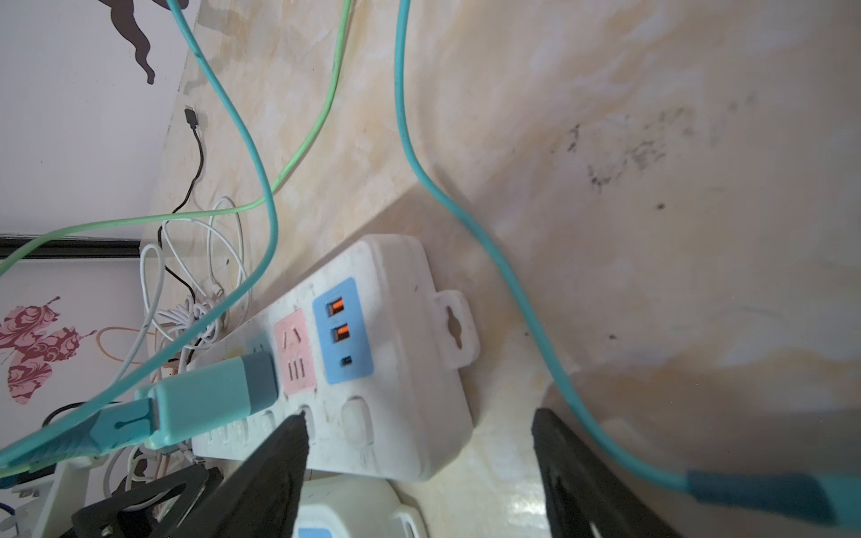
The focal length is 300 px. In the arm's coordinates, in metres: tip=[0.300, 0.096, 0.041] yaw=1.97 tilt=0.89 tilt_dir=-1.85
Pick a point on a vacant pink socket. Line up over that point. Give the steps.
Vacant pink socket: at (293, 350)
Spot straight below the gripper: (414, 427)
Offset right in the picture ≈ -0.076 m
Offset up in the picture ≈ 0.010 m
Picture right, in the arm's axes = (cos(yaw), sin(yaw)) = (cos(1.97), sin(1.97)) = (-0.389, 0.921)
Picture up, in the arm's axes = (-sin(yaw), cos(yaw)) = (-0.921, -0.389)
Move = offset right × picture right + offset up × picture up = -0.076 × (-0.389, 0.921) + 0.010 × (-0.921, -0.389) = (0.020, -0.074) m
Target = tip + move = (0.300, 0.096) + (0.020, -0.074) = (0.320, 0.022) m
Length of the move = √(0.020² + (-0.074)²) = 0.077 m
Lined up before moving (within 0.02 m)? 0.077 ≥ 0.02, so no
